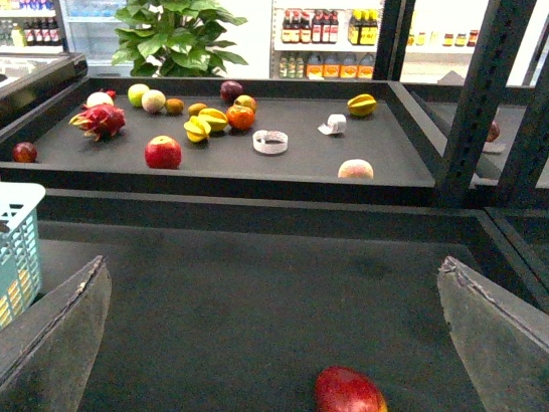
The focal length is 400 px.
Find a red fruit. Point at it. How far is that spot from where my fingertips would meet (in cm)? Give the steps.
Where the fingertips would meet: pixel (262, 265), depth: about 10.0 cm
Red fruit: pixel (349, 393), depth: about 46.6 cm
Forward = object depth - fingertip depth = 46.6 - 10.0 = 36.6 cm
Right of the fingertips: about 13.0 cm
Down from the fingertips: about 23.3 cm
Distance = sqrt(forward^2 + right^2 + down^2) = sqrt(36.6^2 + 13.0^2 + 23.3^2) = 45.3 cm
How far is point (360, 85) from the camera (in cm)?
145.5
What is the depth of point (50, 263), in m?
0.74
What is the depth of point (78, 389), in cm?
8.3
